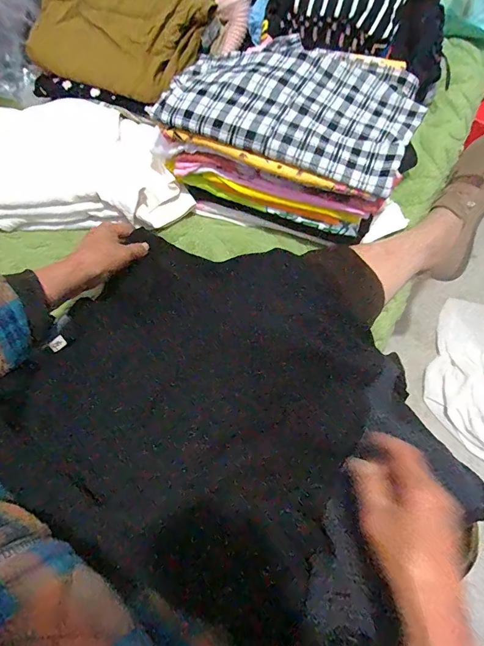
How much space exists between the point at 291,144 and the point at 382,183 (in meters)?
0.11

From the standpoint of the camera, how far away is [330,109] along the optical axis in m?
0.45

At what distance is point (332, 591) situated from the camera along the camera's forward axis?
0.987ft

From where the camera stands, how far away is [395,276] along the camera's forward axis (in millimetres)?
522

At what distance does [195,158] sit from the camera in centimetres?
48.2

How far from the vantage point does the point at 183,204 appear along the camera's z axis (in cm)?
55.5

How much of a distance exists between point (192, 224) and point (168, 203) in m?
0.05

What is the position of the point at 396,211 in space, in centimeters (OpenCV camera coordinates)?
(23.4, -16.9, 56.5)

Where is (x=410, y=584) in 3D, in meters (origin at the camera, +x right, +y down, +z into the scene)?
(0.112, 0.173, 0.247)

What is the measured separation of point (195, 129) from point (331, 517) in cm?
44.4

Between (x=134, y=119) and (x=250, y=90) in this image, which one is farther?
(x=134, y=119)

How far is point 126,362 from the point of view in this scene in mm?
444

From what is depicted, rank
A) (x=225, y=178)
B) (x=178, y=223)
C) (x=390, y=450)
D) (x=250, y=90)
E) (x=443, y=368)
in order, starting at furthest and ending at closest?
(x=443, y=368) → (x=178, y=223) → (x=225, y=178) → (x=250, y=90) → (x=390, y=450)

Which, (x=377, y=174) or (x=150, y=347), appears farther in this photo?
(x=150, y=347)

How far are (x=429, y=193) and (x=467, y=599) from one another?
31.34 inches

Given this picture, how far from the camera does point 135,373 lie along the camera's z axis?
0.45 metres

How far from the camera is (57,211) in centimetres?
54.8

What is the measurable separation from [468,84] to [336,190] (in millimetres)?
415

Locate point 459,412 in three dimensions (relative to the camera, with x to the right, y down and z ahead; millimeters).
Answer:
(487, 201, 833)

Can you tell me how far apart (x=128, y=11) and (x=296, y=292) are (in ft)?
1.59

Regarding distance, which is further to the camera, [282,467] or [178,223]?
[178,223]

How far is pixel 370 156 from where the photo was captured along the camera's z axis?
1.391 ft

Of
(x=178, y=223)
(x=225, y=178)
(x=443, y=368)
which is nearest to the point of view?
(x=225, y=178)
